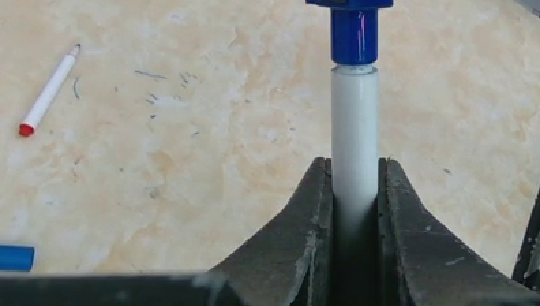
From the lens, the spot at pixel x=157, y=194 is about 43.0 centimeters away.
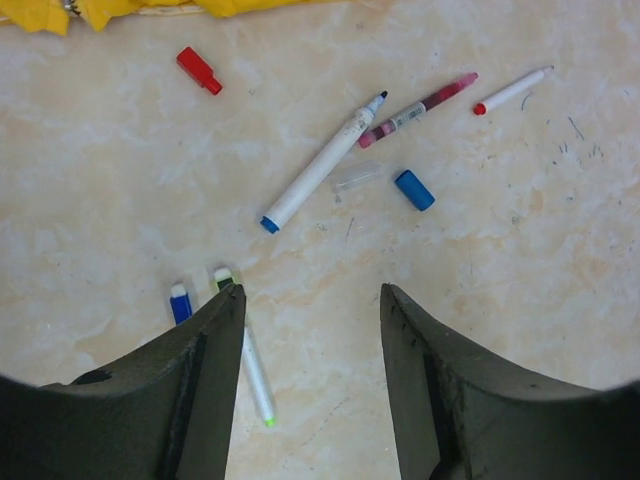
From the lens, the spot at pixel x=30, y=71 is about 27.7 centimeters away.
